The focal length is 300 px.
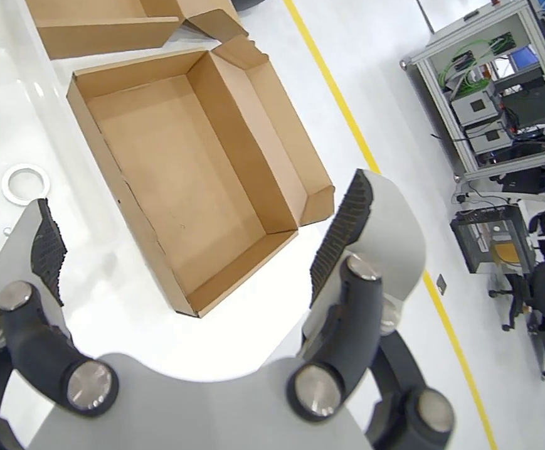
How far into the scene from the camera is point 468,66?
2.594m

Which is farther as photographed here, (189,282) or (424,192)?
(424,192)

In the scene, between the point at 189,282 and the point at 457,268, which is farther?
the point at 457,268

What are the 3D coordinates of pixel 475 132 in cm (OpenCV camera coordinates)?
(171.7, -79.1, 278.9)

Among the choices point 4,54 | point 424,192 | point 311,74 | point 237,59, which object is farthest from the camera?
point 424,192

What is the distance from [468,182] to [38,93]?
351.6 cm

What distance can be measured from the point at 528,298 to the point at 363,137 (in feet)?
7.596

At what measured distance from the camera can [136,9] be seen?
412 mm

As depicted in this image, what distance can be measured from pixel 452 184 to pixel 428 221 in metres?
0.651

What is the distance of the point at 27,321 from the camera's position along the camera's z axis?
0.214 ft

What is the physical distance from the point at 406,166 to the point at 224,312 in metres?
2.358

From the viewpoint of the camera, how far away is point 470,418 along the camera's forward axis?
2.633m

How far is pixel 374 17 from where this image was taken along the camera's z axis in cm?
255.9

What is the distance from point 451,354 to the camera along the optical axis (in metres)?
2.532

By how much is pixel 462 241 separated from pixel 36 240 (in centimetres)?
319.3

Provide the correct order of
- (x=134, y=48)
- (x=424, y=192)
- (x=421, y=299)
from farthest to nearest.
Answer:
1. (x=424, y=192)
2. (x=421, y=299)
3. (x=134, y=48)

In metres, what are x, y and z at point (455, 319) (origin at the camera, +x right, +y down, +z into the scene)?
(1.365, 0.709, 2.641)

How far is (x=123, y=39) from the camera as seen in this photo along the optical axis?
0.363 m

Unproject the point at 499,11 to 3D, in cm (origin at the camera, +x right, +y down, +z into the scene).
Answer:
(164.5, -151.0, 218.0)

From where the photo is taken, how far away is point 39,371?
0.194 ft

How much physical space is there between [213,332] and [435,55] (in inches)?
121.01

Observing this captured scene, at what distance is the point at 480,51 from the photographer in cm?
246.6
